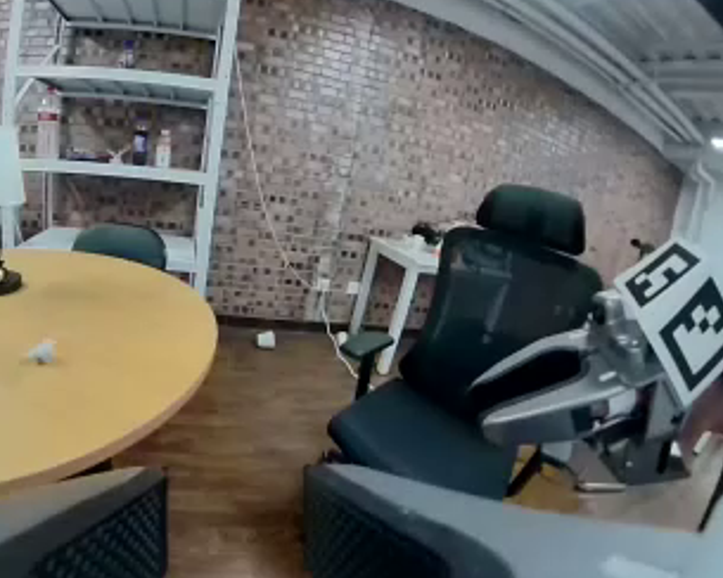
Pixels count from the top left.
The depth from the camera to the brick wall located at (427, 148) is 99.1 in.
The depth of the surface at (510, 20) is 93.9 in.
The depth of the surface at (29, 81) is 40.8 in.
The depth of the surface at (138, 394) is 16.4 in.
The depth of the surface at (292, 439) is 58.5 in.
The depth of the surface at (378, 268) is 104.4 in.
